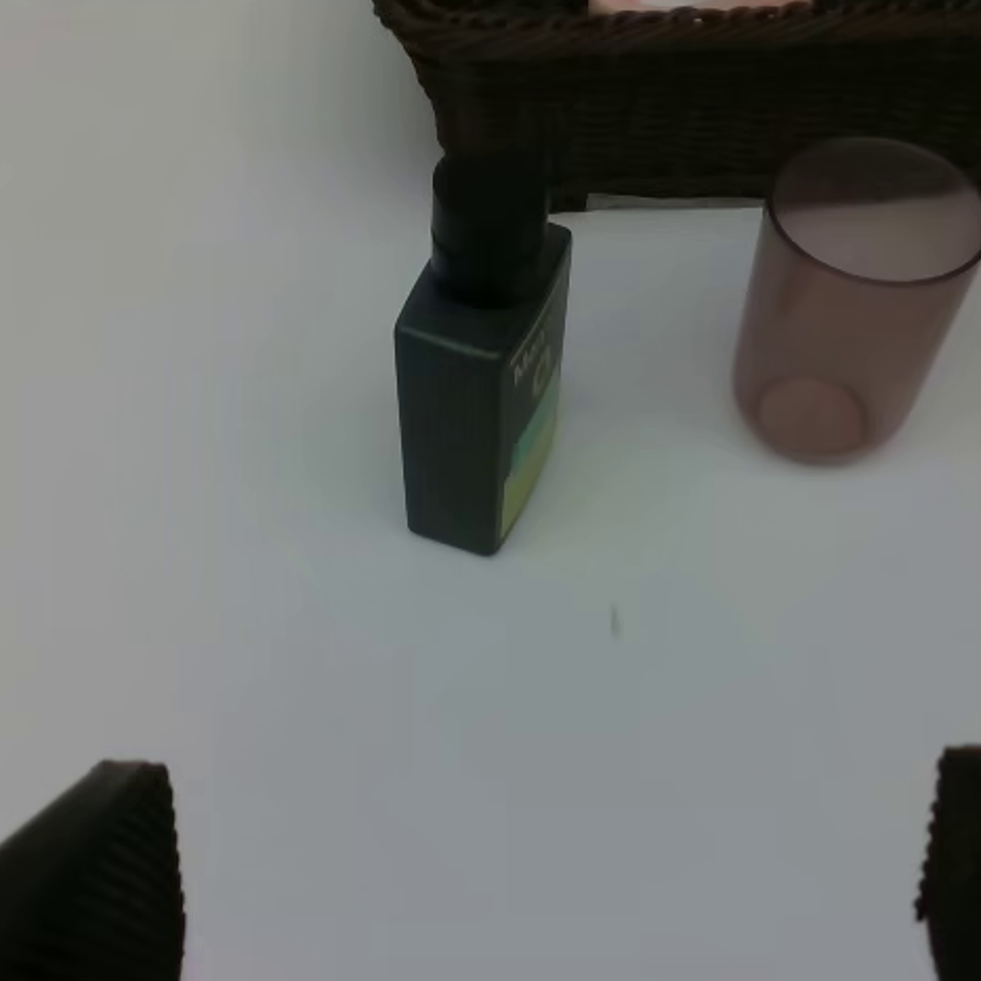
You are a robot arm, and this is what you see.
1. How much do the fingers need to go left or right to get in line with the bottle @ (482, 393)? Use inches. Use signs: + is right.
-0.5
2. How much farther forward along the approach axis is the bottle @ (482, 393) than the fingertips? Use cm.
23.0
